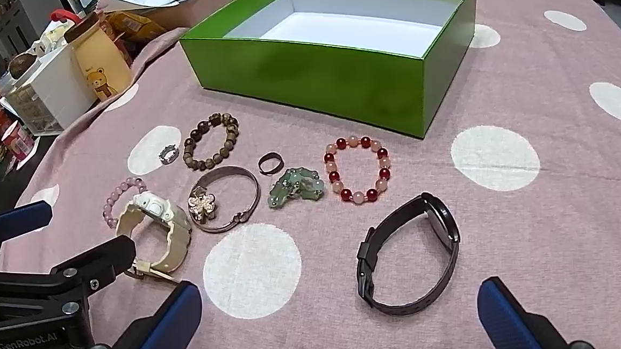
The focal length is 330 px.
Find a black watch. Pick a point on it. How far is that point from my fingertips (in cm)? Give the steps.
Where the fingertips would meet: at (343, 278), depth ≈ 12.9 cm
Black watch: at (427, 205), depth ≈ 19.4 cm
Ahead = object depth − fingertip depth = 19.4 − 12.9 = 6.5 cm
Right of the fingertips ≈ 5.1 cm
Down from the fingertips ≈ -2.5 cm
Total distance = √(ahead² + right² + down²) = √(6.5² + 5.1² + (-2.5)²) = 8.6 cm
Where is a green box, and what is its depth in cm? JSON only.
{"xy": [398, 28], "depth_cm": 37.5}
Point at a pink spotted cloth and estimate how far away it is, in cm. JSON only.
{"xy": [598, 215], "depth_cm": 18.8}
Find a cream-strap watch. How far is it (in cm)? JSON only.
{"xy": [147, 203], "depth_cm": 20.9}
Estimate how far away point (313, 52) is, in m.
0.239
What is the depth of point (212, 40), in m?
0.285
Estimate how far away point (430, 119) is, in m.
0.259
